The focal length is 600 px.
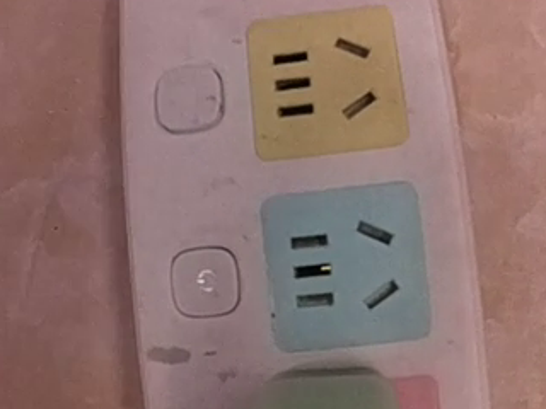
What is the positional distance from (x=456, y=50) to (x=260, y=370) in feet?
0.319

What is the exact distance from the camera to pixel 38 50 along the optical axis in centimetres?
17.1

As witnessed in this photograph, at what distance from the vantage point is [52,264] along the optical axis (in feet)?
0.535

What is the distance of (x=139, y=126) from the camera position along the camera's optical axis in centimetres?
13.2

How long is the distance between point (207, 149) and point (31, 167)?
0.224 ft

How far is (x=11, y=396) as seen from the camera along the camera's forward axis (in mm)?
161

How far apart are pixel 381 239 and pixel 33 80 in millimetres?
115

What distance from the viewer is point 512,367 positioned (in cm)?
14.3

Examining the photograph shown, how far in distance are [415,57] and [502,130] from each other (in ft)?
0.133

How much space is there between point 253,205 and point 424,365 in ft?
0.159

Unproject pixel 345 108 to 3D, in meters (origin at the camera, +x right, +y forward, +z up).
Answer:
(0.015, 0.125, 0.020)

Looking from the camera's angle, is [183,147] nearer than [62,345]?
Yes

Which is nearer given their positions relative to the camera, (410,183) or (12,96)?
(410,183)

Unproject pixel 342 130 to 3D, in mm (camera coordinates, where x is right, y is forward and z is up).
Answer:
(14, 125, 16)

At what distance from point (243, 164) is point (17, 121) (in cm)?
8.4

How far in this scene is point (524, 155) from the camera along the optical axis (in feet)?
0.485

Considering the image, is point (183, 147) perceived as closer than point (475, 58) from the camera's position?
Yes

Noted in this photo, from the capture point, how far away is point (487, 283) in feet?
0.479

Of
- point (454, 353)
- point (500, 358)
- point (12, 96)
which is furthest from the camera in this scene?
point (12, 96)

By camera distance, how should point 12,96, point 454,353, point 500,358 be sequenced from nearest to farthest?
point 454,353
point 500,358
point 12,96

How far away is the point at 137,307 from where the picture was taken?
128 millimetres

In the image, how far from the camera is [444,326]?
4.64 inches

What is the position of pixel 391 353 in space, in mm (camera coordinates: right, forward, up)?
(24, 119, -30)
